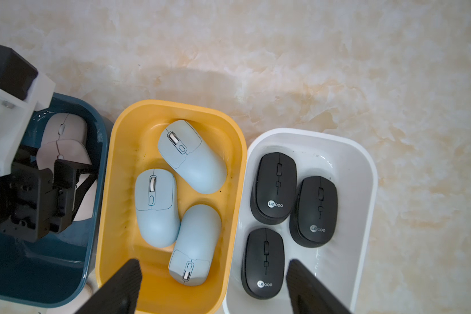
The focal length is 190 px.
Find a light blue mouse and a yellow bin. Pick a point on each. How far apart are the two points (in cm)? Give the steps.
Light blue mouse: at (156, 204), depth ≈ 25.5 cm
Yellow bin: at (169, 301), depth ≈ 25.3 cm
Offset in the image plane ≈ 12.0 cm
Depth offset = 25.5 − 25.3 = 0.2 cm
Total distance = √(offset in the image plane² + depth offset²) = √(12.0² + 0.2²) = 12.0 cm
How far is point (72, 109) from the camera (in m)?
0.260
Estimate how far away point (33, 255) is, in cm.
28.3
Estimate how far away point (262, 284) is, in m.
0.264
